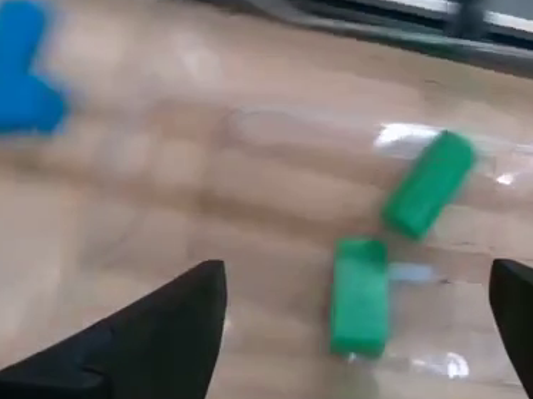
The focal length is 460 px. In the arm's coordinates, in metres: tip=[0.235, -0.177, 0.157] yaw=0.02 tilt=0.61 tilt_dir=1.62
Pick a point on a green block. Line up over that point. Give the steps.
Green block: pixel (359, 305)
Where the gripper would land: (345, 301)
Error right in the image ~ 0.008 m
Error up in the image ~ -0.003 m
Image right, in the arm's axes = (cos(yaw), sin(yaw)) = (cos(0.02), sin(0.02)) = (1.000, 0.020)
Image up, in the arm's axes = (-sin(yaw), cos(yaw)) = (-0.020, 1.000)
Move = error right * image right + error up * image up = 0.008 * (1.000, 0.020) + (-0.003) * (-0.020, 1.000) = (0.008, -0.003) m
Target = tip + move = (0.235, -0.177) + (0.008, -0.003) = (0.243, -0.180) m
Distance to move = sqrt(0.008**2 + (-0.003)**2) = 0.009 m
Lined up before moving (within 0.02 m)? 0.009 < 0.02, so yes
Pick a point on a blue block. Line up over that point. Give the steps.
Blue block: pixel (12, 104)
Where the gripper would land: (345, 301)
Error right in the image ~ -0.189 m
Error up in the image ~ 0.108 m
Image right, in the arm's axes = (cos(yaw), sin(yaw)) = (cos(0.02), sin(0.02)) = (1.000, 0.020)
Image up, in the arm's axes = (-sin(yaw), cos(yaw)) = (-0.020, 1.000)
Move = error right * image right + error up * image up = -0.189 * (1.000, 0.020) + 0.108 * (-0.020, 1.000) = (-0.191, 0.104) m
Target = tip + move = (0.235, -0.177) + (-0.191, 0.104) = (0.044, -0.073) m
Distance to move = sqrt((-0.191)**2 + 0.104**2) = 0.217 m
Lined up before moving (within 0.02 m)? 0.217 >= 0.02, so no
